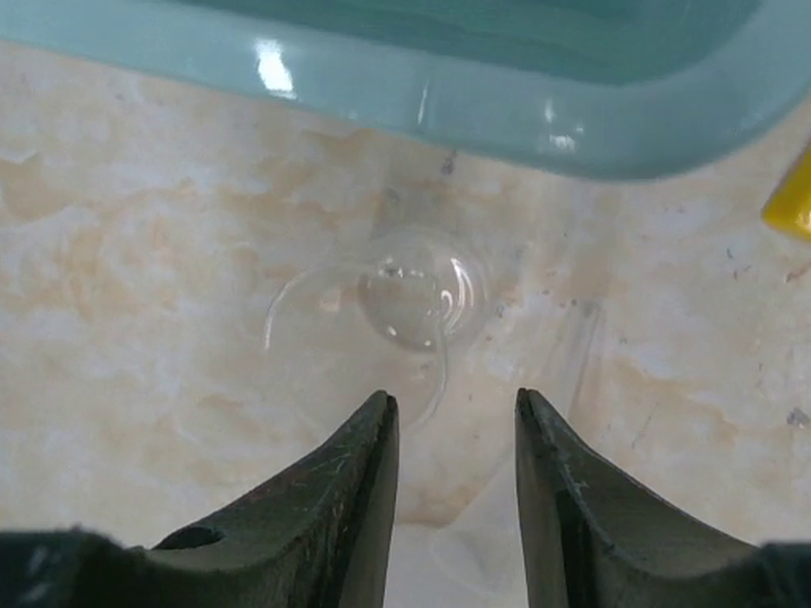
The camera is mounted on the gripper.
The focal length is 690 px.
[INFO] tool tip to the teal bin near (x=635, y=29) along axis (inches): 5
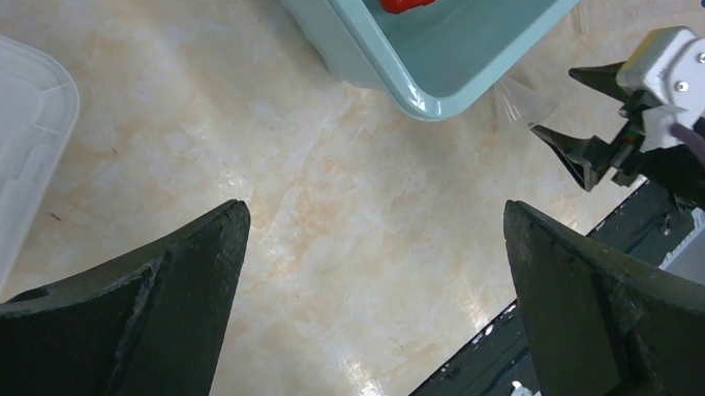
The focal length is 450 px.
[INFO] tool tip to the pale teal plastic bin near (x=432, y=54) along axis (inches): 7
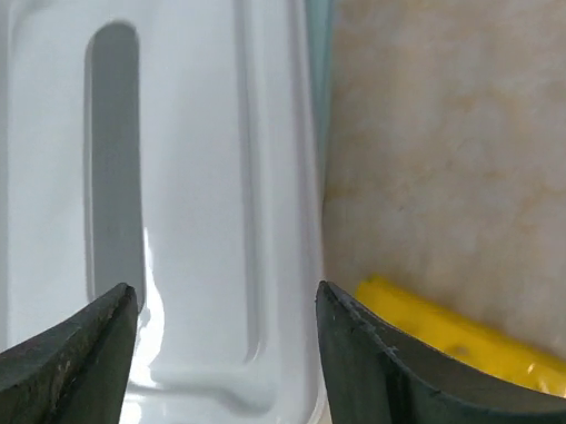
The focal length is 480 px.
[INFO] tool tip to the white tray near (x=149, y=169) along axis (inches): 4
